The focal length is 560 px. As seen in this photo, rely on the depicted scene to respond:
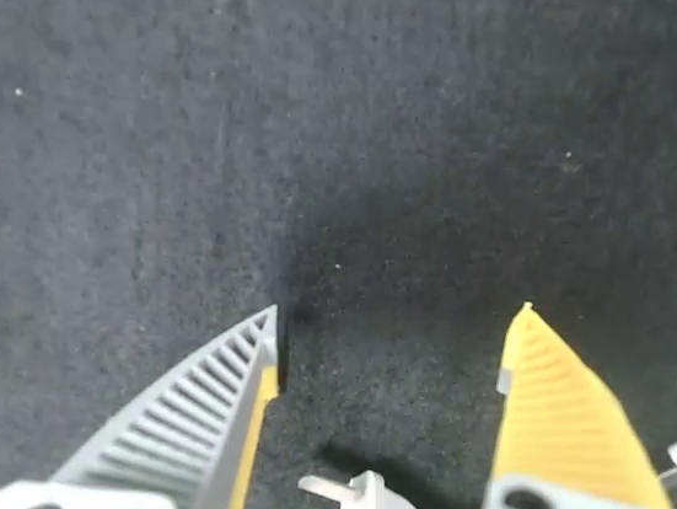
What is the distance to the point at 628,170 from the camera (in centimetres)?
11.8

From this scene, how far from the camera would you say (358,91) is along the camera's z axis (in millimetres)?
112

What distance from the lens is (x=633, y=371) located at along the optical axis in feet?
0.44

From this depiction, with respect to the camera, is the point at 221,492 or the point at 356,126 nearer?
the point at 221,492

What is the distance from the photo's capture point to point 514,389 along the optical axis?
9.4 cm

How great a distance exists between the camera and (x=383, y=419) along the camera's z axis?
0.447ft

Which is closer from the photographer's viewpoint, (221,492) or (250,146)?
(221,492)

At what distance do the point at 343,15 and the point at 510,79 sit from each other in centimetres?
3.5

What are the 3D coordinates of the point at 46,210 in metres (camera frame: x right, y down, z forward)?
(-0.063, -0.009, 0.118)

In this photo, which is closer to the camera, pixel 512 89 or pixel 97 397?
pixel 512 89

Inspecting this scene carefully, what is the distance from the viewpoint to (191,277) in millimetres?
124

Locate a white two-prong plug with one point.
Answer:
(356, 502)

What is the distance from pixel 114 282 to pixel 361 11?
0.08 m

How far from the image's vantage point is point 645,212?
12.1 centimetres

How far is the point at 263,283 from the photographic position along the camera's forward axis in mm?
124

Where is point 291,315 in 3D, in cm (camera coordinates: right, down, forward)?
(-1.1, 1.4, 12.7)

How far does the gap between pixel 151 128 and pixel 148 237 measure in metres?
0.02

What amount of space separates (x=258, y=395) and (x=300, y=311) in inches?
1.00
